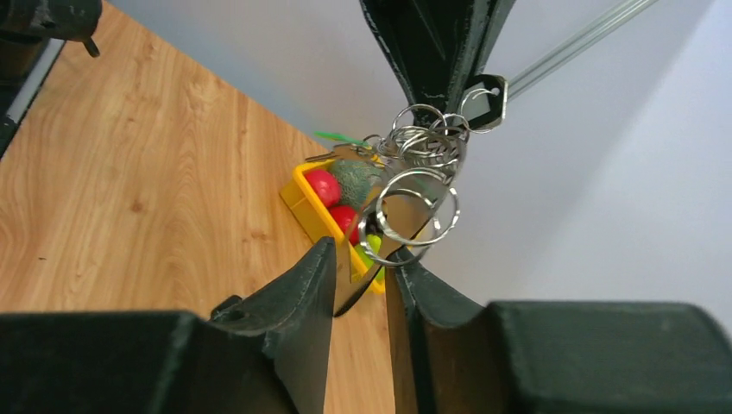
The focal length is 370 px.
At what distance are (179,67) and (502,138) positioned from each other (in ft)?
2.261

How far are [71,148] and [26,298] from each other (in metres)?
0.166

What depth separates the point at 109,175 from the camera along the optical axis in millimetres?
400

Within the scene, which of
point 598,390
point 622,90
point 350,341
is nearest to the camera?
point 598,390

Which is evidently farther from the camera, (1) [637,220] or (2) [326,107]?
(2) [326,107]

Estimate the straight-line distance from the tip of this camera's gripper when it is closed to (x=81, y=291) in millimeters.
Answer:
299

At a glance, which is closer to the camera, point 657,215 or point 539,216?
point 657,215

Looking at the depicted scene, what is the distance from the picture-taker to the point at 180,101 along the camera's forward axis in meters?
0.555

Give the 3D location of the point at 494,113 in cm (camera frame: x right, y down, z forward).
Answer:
(5.8, -4.0, 16.3)

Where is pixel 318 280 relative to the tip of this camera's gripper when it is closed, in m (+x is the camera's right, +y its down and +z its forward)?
(-0.006, 0.002, -0.049)

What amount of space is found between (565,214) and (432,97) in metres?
0.655

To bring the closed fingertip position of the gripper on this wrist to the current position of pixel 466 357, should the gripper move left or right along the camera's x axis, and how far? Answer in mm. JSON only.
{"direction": "right", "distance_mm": 19}

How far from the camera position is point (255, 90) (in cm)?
75.9

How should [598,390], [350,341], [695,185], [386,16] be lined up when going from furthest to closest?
[695,185] → [350,341] → [386,16] → [598,390]

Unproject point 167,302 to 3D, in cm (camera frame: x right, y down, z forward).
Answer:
(-19.9, 10.0, 37.6)

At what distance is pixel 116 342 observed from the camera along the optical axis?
0.033 metres

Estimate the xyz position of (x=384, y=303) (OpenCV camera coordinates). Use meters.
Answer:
(0.042, 0.186, 0.702)

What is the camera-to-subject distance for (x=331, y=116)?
853 mm

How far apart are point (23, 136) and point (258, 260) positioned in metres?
0.278

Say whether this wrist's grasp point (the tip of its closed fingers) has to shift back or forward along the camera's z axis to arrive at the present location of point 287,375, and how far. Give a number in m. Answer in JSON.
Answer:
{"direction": "back", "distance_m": 0.090}

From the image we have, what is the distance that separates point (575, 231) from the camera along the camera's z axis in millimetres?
692

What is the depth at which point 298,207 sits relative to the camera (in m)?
0.609

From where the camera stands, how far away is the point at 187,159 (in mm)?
502

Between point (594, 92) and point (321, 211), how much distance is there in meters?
0.632

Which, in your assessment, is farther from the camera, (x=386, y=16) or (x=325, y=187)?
(x=325, y=187)

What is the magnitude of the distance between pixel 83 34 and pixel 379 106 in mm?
613

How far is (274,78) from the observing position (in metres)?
0.747
